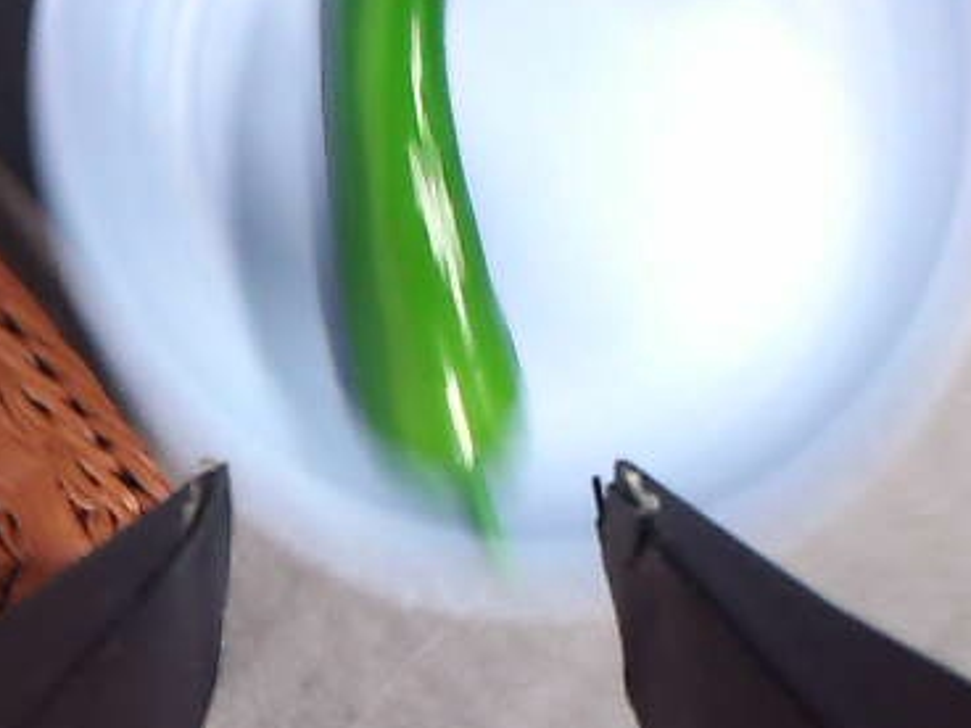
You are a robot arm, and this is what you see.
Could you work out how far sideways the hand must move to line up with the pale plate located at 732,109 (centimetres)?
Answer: Right: 8.6 centimetres.
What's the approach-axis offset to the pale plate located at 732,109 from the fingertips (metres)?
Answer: 0.211 metres.
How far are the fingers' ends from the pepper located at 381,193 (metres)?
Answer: 0.144 metres.
